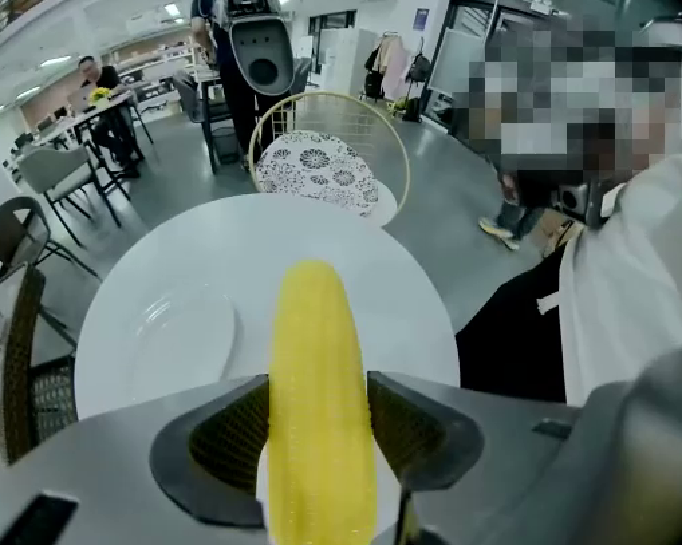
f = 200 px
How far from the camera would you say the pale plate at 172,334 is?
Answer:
That's 0.174 meters.
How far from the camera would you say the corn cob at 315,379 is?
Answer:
That's 0.085 meters.
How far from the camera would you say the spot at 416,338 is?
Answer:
That's 0.235 meters.
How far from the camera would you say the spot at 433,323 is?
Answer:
That's 0.251 meters.
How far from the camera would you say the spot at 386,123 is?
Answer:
That's 0.664 meters.
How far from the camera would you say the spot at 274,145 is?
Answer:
That's 0.591 meters.
